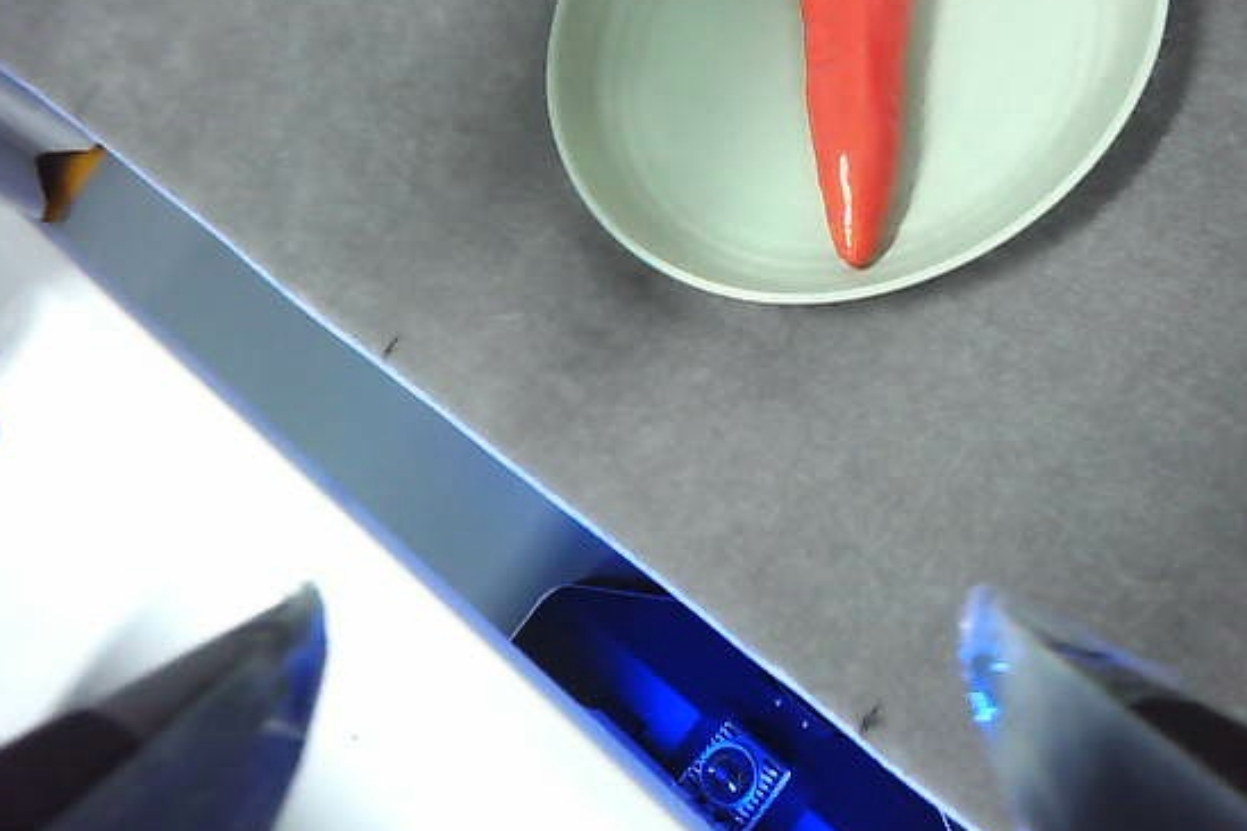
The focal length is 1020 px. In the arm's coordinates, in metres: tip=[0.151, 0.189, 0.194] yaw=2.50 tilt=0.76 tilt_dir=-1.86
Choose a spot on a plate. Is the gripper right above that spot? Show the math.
Plate: at (675, 69)
Going straight down, the gripper lands at: (836, 705)
Offset right in the image ≈ -0.046 m
Offset up in the image ≈ 0.224 m
Image right, in the arm's axes = (cos(yaw), sin(yaw)) = (cos(2.50), sin(2.50)) = (-0.801, 0.598)
Image up, in the arm's axes = (-sin(yaw), cos(yaw)) = (-0.598, -0.801)
Move = offset right × image right + offset up × image up = -0.046 × (-0.801, 0.598) + 0.224 × (-0.598, -0.801) = (-0.097, -0.207) m
Goal = tip + move = (0.151, 0.189) + (-0.097, -0.207) = (0.054, -0.018) m
Distance to move = √((-0.097)² + (-0.207)²) = 0.229 m
Lined up (within 0.02 m)? 0.229 ≥ 0.02, so no
